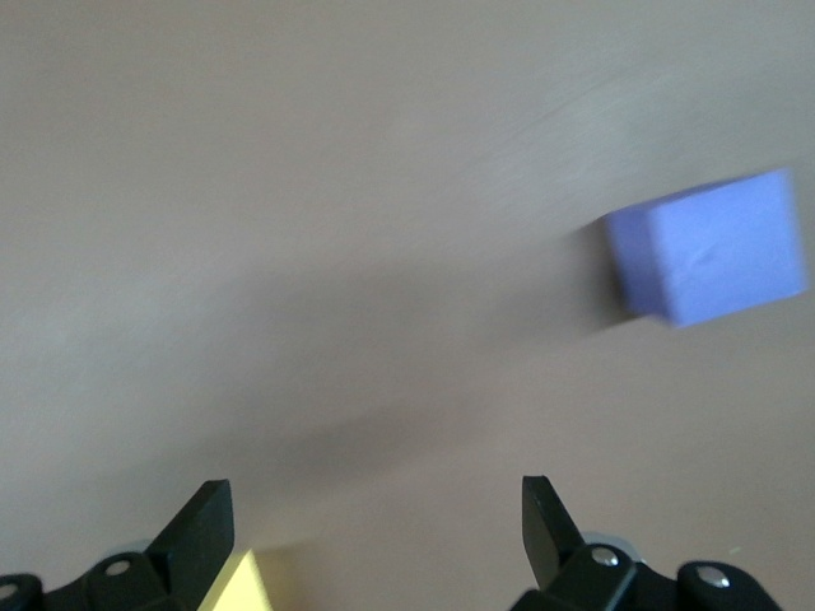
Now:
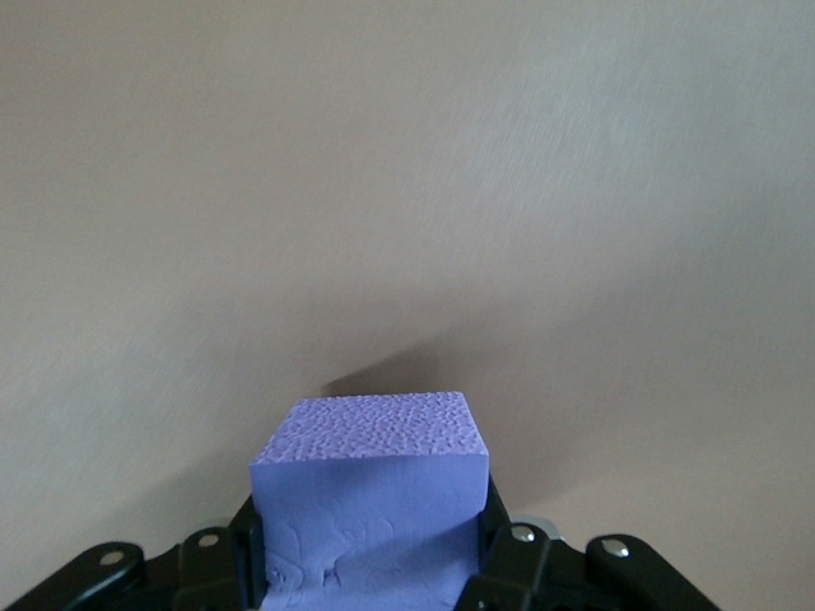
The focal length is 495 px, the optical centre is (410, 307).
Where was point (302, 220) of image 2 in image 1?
[428, 243]
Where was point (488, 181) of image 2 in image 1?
[548, 235]
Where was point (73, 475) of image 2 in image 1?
[257, 380]
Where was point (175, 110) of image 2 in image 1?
[359, 162]
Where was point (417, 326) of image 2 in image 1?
[489, 318]
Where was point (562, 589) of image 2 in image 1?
on the gripper
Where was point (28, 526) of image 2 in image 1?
[225, 408]
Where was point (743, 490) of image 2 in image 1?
[675, 449]
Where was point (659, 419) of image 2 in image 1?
[630, 398]
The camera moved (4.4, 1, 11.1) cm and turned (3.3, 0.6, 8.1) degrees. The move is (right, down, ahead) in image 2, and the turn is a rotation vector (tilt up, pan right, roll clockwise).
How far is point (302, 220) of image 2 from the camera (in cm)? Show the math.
In image 1: (428, 243)
Lens distortion: small
Corrected for the turn = (428, 243) rotated by (-3.3, -0.6, -8.1) degrees = (416, 270)
Shift in x = 416 − 302 = 114 px
Pixels from centre = 416 − 410 = 6 px
Depth = (focal length × move right − pixels from centre × move ahead) ÷ shift = (495 × 4.4 − 6 × 11.1) ÷ 114 = (2178 − 66.6) ÷ 114 = 2111.4 ÷ 114 = 18.5 cm
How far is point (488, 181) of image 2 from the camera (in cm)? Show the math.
In image 1: (548, 235)
Lens distortion: small
Corrected for the turn = (548, 235) rotated by (-3.3, -0.6, -8.1) degrees = (532, 246)
Shift in y = 246 − 181 = 65 px
Pixels from centre = 246 − 307 = -61 px
Depth = (focal length × move down − pixels from centre × move ahead) ÷ shift = (495 × 1 − (-61) × 11.1) ÷ 65 = (495 − (-677.1)) ÷ 65 = 1172.1 ÷ 65 = 18.0 cm
